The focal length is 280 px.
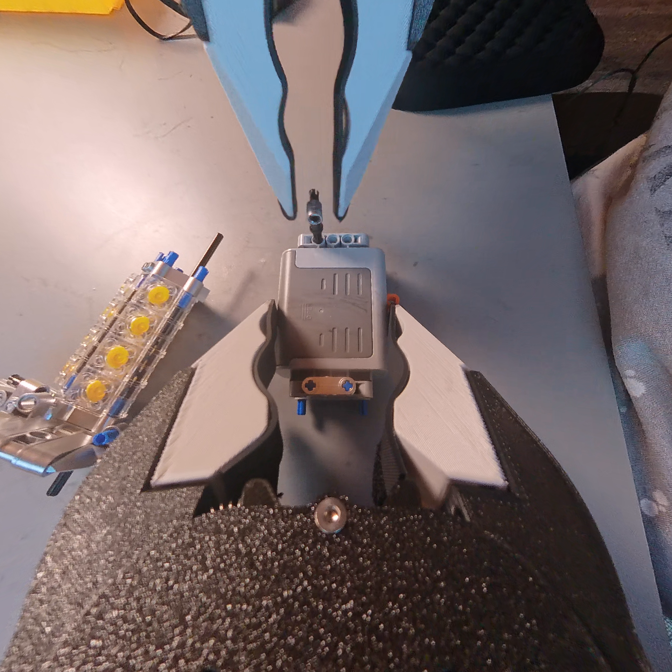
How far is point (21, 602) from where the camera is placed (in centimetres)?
13.3

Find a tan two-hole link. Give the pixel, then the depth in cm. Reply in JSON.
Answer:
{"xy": [329, 386], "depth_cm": 12.6}

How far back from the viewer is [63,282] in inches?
7.26

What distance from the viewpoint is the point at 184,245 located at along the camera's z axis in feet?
0.622

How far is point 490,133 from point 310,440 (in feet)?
0.811

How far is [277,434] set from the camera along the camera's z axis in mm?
79

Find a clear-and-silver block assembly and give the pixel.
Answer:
(120,338)

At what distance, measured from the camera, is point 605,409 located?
147mm

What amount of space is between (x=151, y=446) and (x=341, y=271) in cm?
10.7

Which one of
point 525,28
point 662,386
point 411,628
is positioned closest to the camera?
point 411,628

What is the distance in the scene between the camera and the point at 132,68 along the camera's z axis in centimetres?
24.5

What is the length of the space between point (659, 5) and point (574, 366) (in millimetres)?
2443

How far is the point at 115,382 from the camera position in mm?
124

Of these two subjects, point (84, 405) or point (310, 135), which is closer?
point (84, 405)

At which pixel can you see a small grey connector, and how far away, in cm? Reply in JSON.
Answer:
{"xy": [315, 214], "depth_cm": 13.2}

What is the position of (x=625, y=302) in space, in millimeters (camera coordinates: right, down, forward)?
(147, -17, 143)

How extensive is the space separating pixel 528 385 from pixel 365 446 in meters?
0.095

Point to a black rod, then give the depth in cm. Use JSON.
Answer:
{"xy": [209, 254], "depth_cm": 16.4}

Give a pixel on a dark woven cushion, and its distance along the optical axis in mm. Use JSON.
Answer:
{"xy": [502, 47], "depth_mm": 203}

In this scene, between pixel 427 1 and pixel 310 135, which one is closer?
pixel 427 1

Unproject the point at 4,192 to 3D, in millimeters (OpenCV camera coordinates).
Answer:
(-246, -106, 209)

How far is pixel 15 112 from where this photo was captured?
0.767 feet

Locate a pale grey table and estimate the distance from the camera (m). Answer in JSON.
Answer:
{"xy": [109, 152], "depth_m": 0.217}
